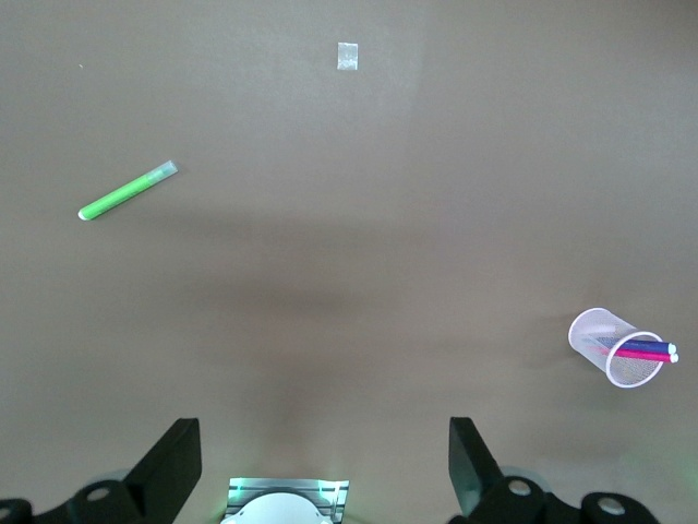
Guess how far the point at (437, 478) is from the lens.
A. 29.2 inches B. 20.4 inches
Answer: A
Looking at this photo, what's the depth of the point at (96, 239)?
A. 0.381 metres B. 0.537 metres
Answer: B
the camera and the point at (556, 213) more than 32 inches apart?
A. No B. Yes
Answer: A
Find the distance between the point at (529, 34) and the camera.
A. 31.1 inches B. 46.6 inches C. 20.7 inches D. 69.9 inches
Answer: C
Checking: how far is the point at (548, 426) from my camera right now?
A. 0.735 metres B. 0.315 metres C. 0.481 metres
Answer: A
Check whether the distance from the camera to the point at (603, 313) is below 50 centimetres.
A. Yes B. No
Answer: B
